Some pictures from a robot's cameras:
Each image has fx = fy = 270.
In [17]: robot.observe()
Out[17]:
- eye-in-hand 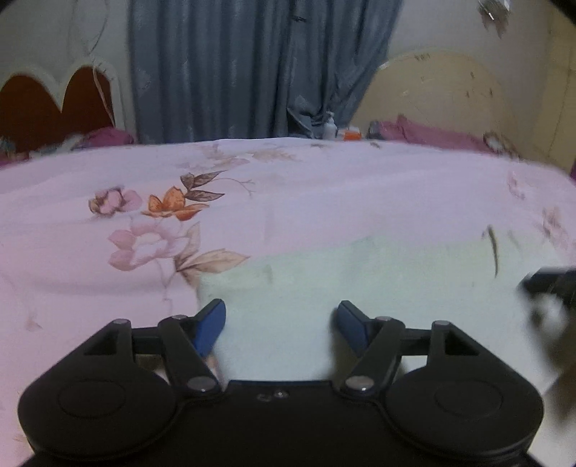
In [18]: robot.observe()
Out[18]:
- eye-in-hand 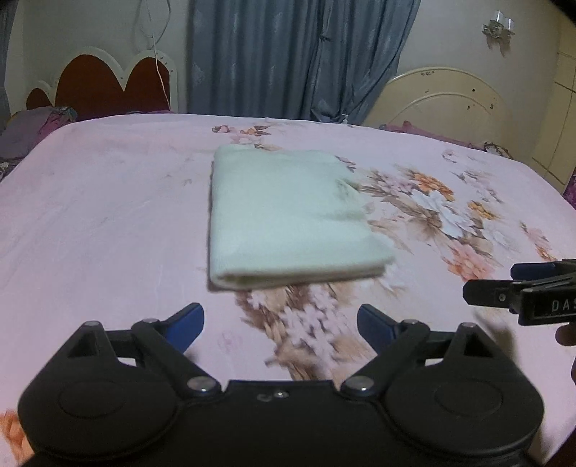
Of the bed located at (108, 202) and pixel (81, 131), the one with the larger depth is pixel (81, 131).
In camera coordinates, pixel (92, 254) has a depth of 243mm.
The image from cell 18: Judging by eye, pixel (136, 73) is 1275mm from the camera.
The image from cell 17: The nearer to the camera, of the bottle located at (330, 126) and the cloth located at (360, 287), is the cloth.
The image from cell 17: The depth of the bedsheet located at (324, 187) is 252mm.
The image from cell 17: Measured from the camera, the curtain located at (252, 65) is 1075mm away.
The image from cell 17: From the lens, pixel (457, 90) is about 1272mm away.
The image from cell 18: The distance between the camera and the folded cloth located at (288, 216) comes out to 288mm.
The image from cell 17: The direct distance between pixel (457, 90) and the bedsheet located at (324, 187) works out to 1794mm.
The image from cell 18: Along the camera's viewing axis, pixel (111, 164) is 382mm out.
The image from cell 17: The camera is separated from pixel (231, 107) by 1204mm.
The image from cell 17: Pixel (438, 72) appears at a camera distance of 1196mm.
